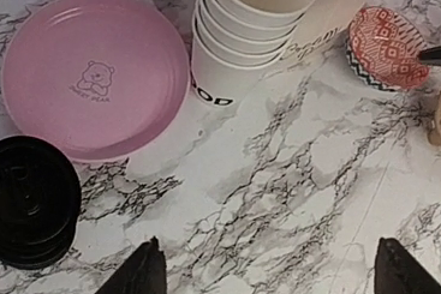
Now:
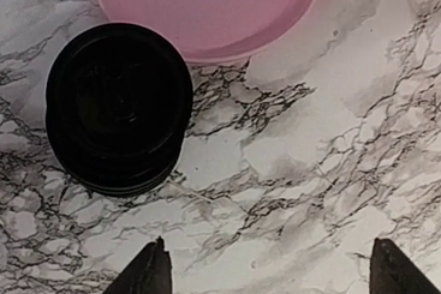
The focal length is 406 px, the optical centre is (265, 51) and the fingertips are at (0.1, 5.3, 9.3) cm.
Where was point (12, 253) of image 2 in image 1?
out of view
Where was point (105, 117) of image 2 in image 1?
[15, 208]
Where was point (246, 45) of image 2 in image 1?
[126, 146]
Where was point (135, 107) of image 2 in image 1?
[37, 201]
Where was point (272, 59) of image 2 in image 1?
[147, 156]
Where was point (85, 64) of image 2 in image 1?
out of view
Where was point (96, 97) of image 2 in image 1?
[8, 193]
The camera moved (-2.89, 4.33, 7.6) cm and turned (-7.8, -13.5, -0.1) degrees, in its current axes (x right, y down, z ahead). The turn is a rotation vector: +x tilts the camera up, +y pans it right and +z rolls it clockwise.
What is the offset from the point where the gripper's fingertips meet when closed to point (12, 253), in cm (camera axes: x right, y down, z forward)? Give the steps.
In image 1: out of view, so can't triangulate
Depth by eye ≈ 24.5 cm
Right of the camera ≈ -19.6 cm
Down from the camera ≈ 15.7 cm
From the fingertips = (right, down, depth) − fingertips = (-19.6, 15.7, 24.5) − (0.1, 5.3, 9.3) = (-19.7, 10.4, 15.2) cm
Between the fingers? no
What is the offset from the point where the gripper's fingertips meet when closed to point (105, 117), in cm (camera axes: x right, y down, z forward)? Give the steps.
In image 1: (15, 208)
Lens distortion: too large to triangulate
Depth by eye ≈ 23.5 cm
Right of the camera ≈ -9.9 cm
Down from the camera ≈ 4.0 cm
From the fingertips = (right, down, depth) − fingertips = (-9.9, 4.0, 23.5) − (0.1, 5.3, 9.3) = (-10.0, -1.3, 14.2) cm
Between the fingers? no
